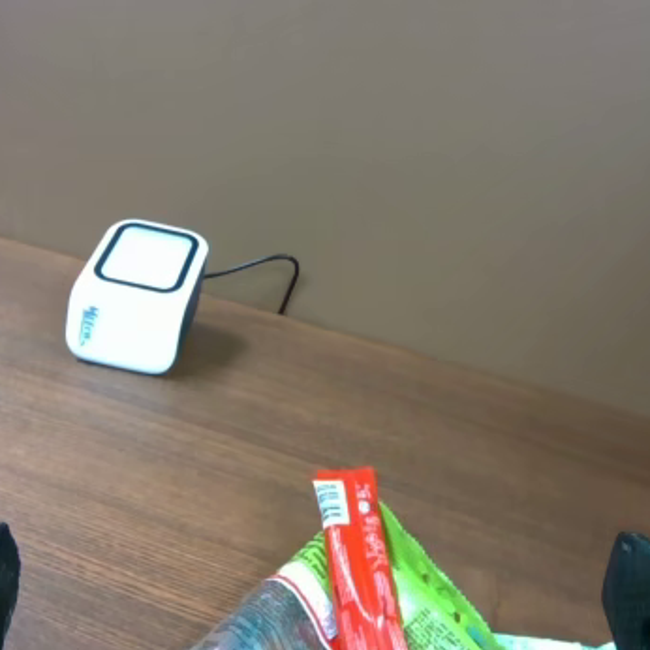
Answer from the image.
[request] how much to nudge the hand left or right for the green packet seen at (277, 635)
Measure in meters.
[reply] 0.016 left
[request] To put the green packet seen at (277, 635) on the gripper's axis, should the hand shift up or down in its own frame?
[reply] down
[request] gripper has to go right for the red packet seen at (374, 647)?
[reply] yes
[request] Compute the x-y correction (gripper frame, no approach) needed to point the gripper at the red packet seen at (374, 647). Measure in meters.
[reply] 0.026 right, 0.154 down
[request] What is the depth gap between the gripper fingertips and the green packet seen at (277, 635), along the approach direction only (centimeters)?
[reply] 11.5
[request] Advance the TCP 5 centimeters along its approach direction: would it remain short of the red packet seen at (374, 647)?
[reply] yes
